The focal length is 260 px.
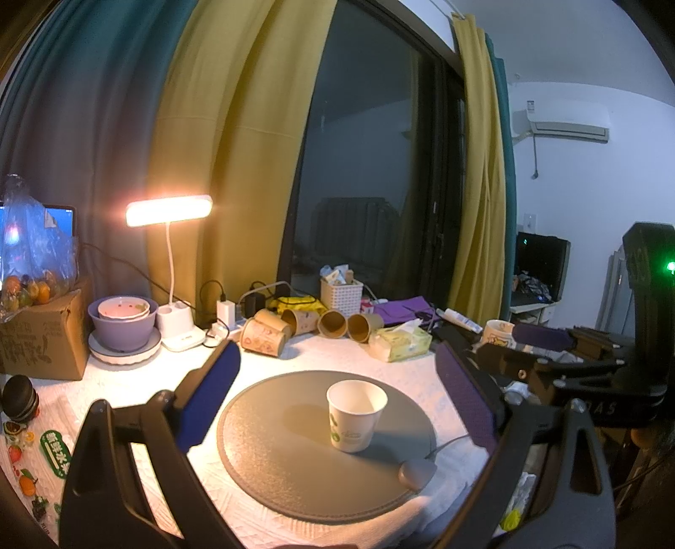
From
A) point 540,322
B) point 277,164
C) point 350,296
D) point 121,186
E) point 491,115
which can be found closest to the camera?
point 121,186

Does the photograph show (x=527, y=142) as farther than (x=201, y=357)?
Yes

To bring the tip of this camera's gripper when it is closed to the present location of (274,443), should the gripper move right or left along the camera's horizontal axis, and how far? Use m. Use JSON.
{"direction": "left", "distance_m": 0.080}

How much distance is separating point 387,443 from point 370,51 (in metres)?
1.348

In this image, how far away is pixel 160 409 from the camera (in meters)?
0.061

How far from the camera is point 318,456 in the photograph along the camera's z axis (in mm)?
268

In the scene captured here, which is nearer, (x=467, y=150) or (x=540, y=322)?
(x=467, y=150)

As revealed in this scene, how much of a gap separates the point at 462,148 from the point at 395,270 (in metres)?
0.775

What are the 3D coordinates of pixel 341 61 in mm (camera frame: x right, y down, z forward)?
(23, -813, 751)

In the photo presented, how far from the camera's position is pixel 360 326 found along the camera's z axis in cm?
63.5

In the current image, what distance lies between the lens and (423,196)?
128.1cm

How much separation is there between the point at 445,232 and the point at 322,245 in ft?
2.288

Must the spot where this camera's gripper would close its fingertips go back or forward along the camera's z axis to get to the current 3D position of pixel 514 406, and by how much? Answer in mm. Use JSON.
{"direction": "back", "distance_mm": 69}

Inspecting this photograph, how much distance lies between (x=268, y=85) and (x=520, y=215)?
2.075 m

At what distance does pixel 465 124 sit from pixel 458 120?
0.410 feet

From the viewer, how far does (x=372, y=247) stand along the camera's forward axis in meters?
1.138

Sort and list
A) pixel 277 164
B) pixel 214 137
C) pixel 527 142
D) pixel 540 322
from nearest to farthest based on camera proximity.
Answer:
pixel 214 137 < pixel 277 164 < pixel 540 322 < pixel 527 142

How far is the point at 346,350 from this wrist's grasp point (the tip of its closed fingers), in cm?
47.7

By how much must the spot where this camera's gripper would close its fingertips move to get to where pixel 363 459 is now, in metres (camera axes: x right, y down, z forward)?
(0.035, 0.203, 0.136)

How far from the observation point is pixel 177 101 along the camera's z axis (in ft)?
1.207

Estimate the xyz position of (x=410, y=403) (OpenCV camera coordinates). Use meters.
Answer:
(0.128, 0.225, 0.392)

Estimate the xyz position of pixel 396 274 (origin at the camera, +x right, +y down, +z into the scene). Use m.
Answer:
(0.324, 0.006, 1.362)

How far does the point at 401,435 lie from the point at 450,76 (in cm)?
175.1

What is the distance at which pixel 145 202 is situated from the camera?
1.013 ft

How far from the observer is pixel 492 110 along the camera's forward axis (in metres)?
1.041

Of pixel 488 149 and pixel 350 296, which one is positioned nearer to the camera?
pixel 350 296

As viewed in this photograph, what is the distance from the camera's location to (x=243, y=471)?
22.3 cm
